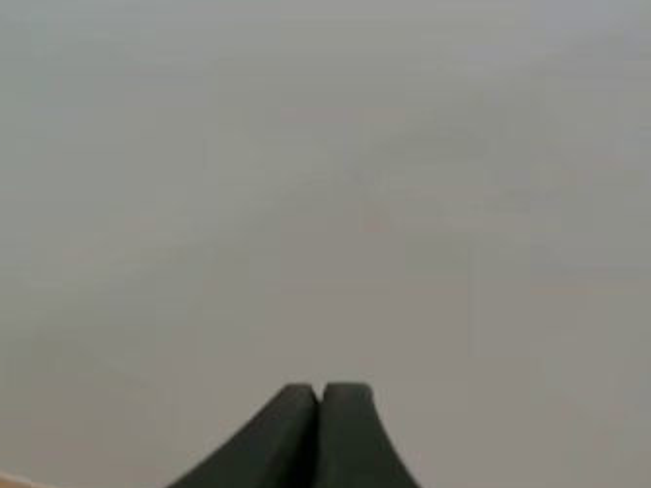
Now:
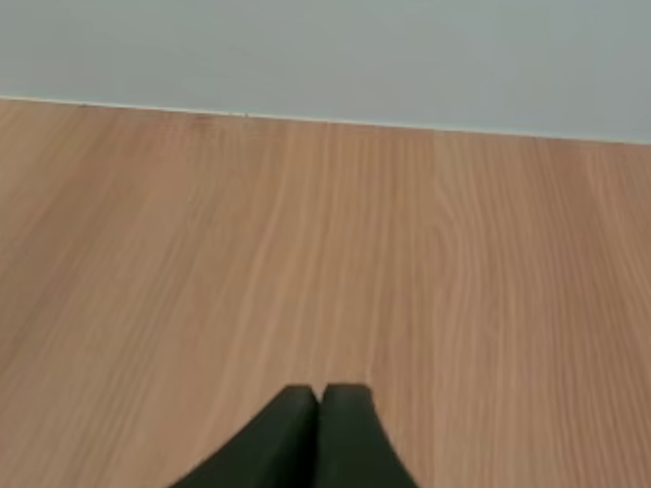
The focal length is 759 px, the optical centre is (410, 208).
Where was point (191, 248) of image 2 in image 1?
out of view
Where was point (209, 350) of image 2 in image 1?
out of view
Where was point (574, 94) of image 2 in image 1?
out of view
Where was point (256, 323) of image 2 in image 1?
out of view
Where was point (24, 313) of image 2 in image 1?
out of view
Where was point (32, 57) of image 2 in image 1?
[117, 464]
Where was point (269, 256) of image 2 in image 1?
out of view
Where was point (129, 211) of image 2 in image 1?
out of view
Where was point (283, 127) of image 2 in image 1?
out of view
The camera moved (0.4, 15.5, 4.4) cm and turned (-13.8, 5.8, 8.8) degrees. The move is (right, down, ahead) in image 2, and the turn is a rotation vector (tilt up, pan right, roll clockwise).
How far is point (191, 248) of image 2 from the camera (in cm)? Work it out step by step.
In image 1: out of view, so can't triangulate
Depth by eye ~ 33.3 cm
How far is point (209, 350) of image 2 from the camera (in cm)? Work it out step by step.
In image 1: out of view, so can't triangulate
Depth by eye ~ 28.6 cm
